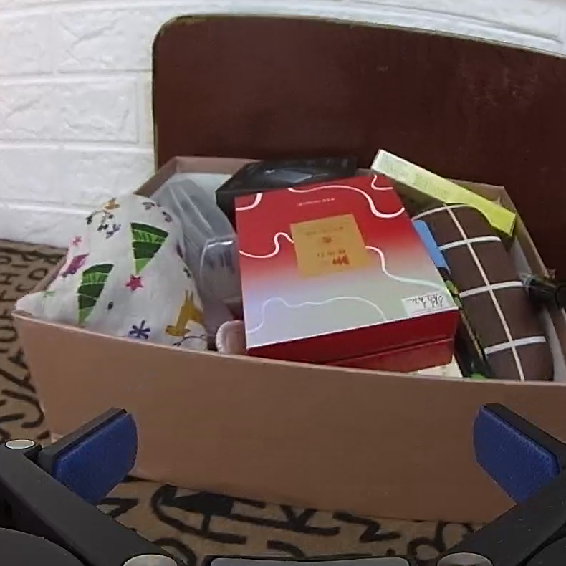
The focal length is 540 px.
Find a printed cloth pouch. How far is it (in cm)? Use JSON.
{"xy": [129, 271], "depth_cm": 28.1}
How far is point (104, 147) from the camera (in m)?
0.522
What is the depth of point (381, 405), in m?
0.244
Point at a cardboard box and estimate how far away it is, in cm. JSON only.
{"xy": [308, 428], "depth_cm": 25.8}
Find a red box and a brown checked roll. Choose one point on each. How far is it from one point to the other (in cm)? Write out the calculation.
Red box: at (329, 264), depth ~ 28.7 cm
Brown checked roll: at (494, 292), depth ~ 30.5 cm
Offset across the image ~ 10.1 cm
Depth offset = 30.5 - 28.7 = 1.8 cm
Total distance = sqrt(offset across the image**2 + depth offset**2) = sqrt(10.1**2 + 1.8**2) = 10.3 cm
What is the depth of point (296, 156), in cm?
48.6
